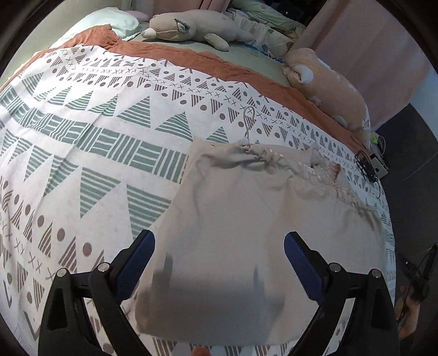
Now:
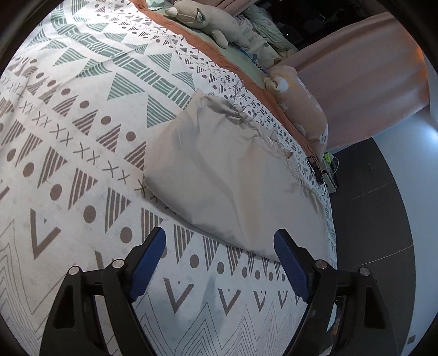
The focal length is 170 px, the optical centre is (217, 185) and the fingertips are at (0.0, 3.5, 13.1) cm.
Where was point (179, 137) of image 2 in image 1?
[177, 241]
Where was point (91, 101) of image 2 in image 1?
[64, 227]
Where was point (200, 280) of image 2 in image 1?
out of view
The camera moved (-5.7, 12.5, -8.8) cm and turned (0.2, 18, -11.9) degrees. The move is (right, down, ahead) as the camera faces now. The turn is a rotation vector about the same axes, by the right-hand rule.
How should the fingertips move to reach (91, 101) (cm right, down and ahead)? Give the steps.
In image 1: (64, 227)
Lens distortion: too large to triangulate
Depth by eye: about 16.4 cm
Right of the camera: about -17.6 cm
Down from the camera: about -11.8 cm
From the fingertips = (right, down, depth) - fingertips = (-17.6, -11.8, 16.4) - (0.0, 3.5, 13.1) = (-17.6, -15.3, 3.3) cm
Would the fingertips close on that exact spot? no
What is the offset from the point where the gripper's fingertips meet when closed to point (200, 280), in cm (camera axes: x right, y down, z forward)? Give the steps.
In image 1: out of view, so can't triangulate
Depth by eye: about 18.1 cm
Right of the camera: about -2.1 cm
Down from the camera: about 11.5 cm
From the fingertips = (right, down, depth) - fingertips = (-2.1, 11.5, 18.1) - (0.0, 3.5, 13.1) = (-2.1, 8.0, 5.0) cm
Would the fingertips close on that exact spot? no
